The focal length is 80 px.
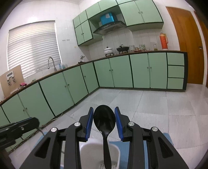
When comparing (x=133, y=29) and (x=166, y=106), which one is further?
(x=133, y=29)

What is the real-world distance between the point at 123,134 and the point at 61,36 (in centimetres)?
248.2

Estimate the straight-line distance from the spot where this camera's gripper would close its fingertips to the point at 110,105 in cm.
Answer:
123.7

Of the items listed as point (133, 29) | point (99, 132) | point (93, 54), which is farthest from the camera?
point (93, 54)

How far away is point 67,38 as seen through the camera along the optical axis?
71.58 inches

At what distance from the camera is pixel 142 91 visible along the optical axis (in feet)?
4.972

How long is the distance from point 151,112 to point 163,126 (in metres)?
0.292

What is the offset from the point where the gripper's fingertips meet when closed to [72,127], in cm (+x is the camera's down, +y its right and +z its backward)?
(0.4, -3.4, 5.6)

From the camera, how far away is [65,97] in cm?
137.8

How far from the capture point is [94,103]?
1.539 m

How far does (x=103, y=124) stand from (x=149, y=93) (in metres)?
1.527

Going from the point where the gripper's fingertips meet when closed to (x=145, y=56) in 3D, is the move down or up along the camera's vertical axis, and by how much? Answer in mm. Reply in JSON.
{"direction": "up", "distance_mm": 613}

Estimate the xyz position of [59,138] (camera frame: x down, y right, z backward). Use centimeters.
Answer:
(5.4, -4.7, -6.4)

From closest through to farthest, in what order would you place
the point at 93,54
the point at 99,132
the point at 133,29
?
the point at 99,132
the point at 133,29
the point at 93,54

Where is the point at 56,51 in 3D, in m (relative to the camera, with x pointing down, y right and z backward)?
(-0.936, -1.212, -1.619)

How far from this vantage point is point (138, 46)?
1640mm

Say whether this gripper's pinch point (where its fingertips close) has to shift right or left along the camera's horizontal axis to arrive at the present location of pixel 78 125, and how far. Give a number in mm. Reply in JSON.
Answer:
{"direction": "left", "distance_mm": 29}

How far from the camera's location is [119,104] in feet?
4.252

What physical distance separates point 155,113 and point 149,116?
0.109 m

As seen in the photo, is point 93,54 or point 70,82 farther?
point 93,54

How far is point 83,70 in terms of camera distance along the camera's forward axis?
5.690ft

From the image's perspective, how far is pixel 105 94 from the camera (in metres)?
1.787

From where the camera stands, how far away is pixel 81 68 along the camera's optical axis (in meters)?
1.682

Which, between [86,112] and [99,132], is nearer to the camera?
[99,132]

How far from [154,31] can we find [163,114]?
5.879 ft

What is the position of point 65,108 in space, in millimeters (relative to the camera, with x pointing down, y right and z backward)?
(374, -736, -1370)

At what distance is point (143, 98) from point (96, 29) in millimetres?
1852
